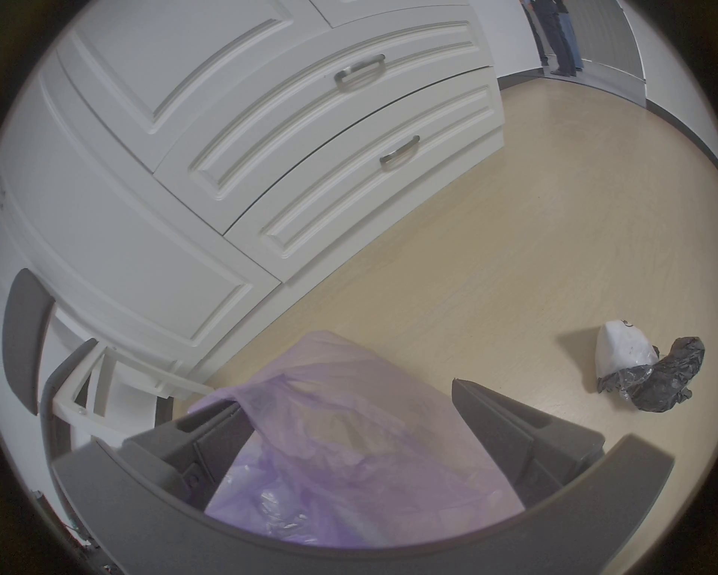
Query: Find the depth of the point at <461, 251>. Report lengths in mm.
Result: The point at <461, 251> sits about 356 mm away.
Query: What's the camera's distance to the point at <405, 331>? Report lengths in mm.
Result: Estimated at 335 mm.
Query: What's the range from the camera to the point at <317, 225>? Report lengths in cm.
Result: 40.6 cm, roughly.
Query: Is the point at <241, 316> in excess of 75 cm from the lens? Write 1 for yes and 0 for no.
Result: 0
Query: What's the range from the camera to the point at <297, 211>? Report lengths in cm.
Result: 36.7 cm, roughly.
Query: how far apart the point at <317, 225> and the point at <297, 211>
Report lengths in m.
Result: Estimated: 0.055 m.
